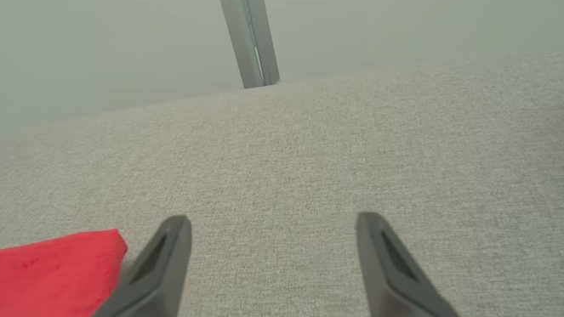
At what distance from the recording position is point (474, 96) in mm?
347

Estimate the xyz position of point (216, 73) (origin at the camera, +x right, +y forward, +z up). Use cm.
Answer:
(-12.6, 81.3, 16.2)

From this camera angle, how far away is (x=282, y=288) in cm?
21.4

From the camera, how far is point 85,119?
0.508 m

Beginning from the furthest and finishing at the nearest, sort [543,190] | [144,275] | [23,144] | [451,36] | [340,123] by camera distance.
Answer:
[451,36] → [23,144] → [340,123] → [543,190] → [144,275]

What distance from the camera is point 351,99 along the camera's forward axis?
38.6 cm

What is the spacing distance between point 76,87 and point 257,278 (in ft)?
2.527

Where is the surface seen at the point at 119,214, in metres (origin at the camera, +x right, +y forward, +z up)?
(-0.117, 0.294, -0.040)

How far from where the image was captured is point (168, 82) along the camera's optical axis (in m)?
0.826

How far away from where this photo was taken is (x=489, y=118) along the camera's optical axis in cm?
31.2

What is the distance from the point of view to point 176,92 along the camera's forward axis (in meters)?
0.835

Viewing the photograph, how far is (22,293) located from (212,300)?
9.9 centimetres

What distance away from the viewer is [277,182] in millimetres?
289

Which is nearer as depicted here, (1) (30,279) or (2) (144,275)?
(2) (144,275)

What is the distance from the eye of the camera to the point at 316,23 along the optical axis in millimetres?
756

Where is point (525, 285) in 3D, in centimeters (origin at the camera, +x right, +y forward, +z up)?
(11.1, 19.3, -5.8)

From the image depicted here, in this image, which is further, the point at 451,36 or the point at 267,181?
the point at 451,36

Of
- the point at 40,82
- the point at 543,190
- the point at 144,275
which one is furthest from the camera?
the point at 40,82

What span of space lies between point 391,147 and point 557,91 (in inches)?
5.57

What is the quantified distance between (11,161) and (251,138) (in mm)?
270

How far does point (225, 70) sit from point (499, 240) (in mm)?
665

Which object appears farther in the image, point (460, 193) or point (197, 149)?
point (197, 149)

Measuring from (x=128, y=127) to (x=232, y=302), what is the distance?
286 mm
